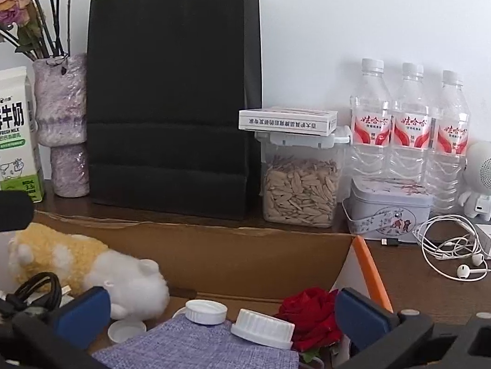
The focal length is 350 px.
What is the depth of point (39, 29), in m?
0.43
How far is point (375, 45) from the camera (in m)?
0.44
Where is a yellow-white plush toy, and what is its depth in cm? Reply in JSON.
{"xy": [82, 262], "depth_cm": 25.0}
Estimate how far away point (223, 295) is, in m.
0.30
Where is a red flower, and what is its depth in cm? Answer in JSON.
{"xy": [309, 310], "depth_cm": 22.8}
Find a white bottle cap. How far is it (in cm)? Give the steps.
Position in the image: (255, 327)
Endpoints: (236, 321), (291, 338)
Size in pixels = sqrt((291 - 236)**2 + (338 - 321)**2) = 58 px
Real size ~ 3.6 cm
Depth = focal length * real size / size in pixels = 350 * 3.6 / 58 = 21.7 cm
